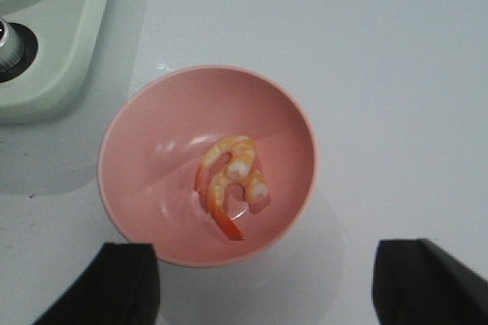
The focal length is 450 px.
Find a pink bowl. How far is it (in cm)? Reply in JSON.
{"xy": [159, 136], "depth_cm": 31.9}
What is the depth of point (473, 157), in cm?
34.4
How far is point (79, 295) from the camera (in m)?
0.094
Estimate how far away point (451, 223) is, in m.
0.321
